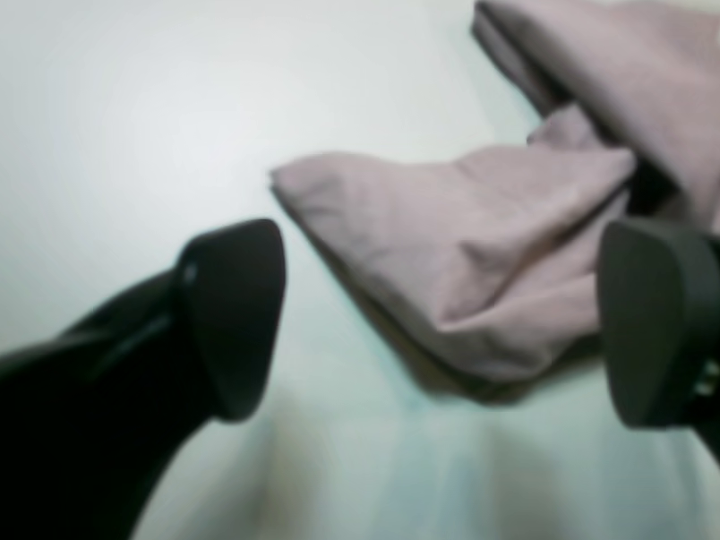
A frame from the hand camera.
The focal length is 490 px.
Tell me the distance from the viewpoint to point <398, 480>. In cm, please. 19.7
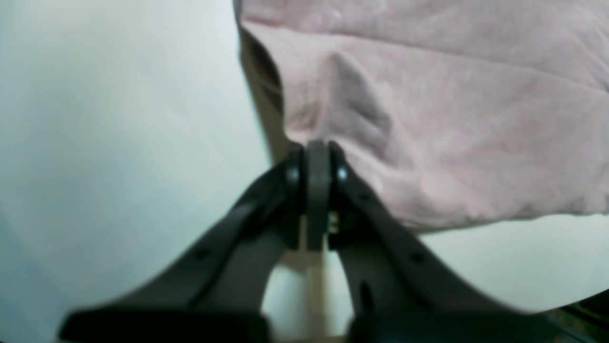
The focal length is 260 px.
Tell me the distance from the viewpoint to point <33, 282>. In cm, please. 9.6
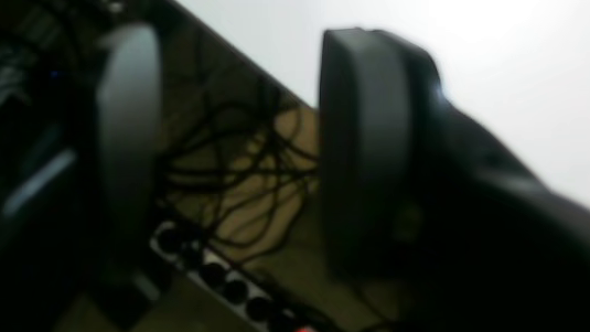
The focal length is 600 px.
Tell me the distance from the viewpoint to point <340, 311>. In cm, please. 98.3
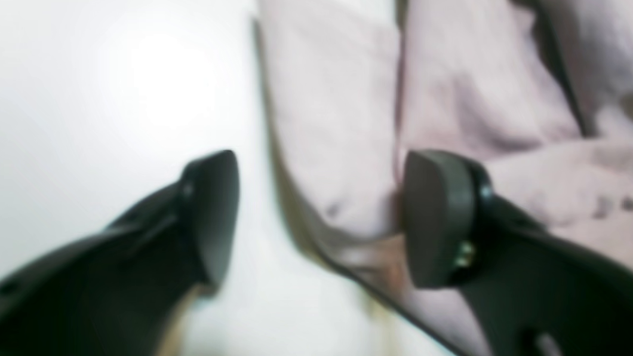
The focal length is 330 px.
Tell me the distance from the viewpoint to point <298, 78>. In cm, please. 14.2
